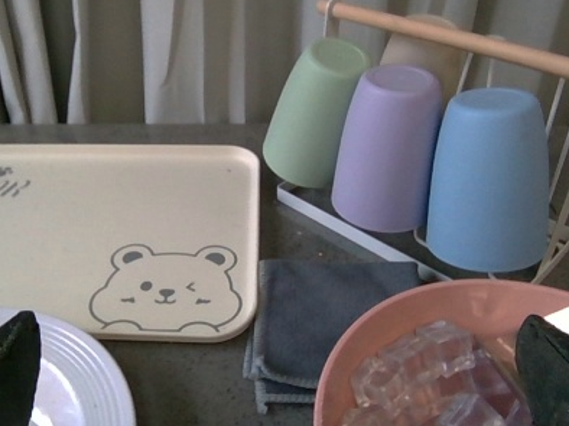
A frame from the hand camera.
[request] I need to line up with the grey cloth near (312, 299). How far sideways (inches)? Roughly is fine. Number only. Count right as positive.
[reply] 2
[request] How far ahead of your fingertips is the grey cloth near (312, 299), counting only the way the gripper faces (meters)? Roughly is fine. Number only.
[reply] 0.25
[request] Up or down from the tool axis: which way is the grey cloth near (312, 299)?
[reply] down
